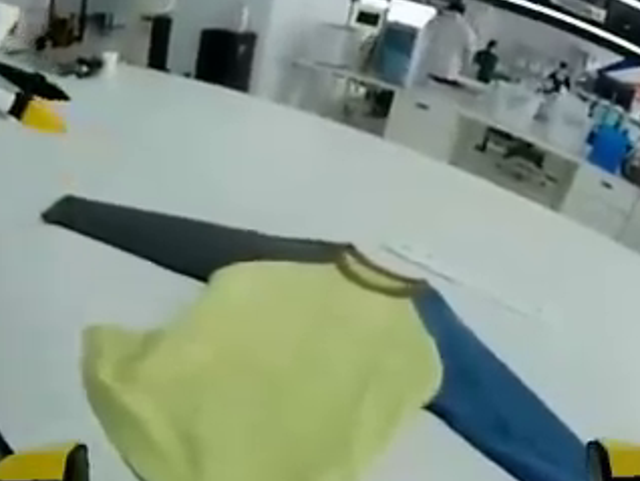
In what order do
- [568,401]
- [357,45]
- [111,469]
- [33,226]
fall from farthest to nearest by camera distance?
[357,45], [33,226], [568,401], [111,469]

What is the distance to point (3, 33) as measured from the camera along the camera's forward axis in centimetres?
32.5

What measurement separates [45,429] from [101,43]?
6.483m

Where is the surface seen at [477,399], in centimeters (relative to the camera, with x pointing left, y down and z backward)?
(-17.2, 17.3, -41.9)

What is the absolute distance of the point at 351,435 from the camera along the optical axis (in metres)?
0.354

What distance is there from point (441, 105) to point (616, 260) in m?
1.726

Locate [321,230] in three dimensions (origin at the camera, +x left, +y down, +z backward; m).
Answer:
(-0.001, -0.016, -0.687)

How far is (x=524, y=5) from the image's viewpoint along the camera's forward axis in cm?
491.1

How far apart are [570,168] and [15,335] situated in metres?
2.652

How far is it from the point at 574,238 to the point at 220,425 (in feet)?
3.054

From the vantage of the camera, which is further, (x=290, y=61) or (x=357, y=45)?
(x=290, y=61)

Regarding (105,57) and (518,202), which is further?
(105,57)

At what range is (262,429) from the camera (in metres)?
0.345

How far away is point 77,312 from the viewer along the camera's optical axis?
0.417 metres

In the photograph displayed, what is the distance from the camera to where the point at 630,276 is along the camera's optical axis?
0.806m

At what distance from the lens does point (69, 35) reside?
4.885 m

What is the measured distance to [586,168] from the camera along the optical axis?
2017 mm

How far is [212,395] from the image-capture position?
366 millimetres

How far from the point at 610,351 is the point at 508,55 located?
596.0 centimetres

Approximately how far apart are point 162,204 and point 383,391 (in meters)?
0.463

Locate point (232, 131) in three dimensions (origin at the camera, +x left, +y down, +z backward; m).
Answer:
(0.223, -0.277, -1.045)

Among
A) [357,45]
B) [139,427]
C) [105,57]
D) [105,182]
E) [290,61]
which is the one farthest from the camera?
[290,61]

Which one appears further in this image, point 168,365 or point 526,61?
point 526,61
